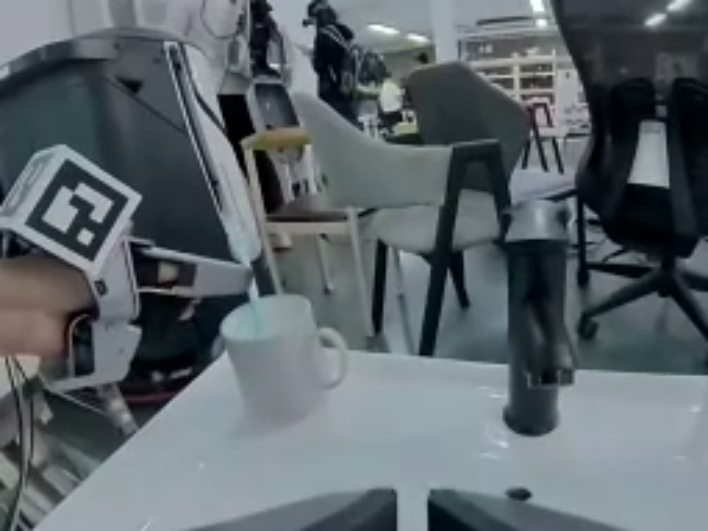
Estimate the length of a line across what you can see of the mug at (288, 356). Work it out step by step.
Real size ≈ 10.8 cm
Edge pixels: (266, 297), (309, 412)
Size in pixels = sqrt((309 - 266)^2 + (412 - 297)^2) = 123 px
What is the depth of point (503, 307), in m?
1.469
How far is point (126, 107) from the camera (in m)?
0.891
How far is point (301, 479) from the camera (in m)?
0.299
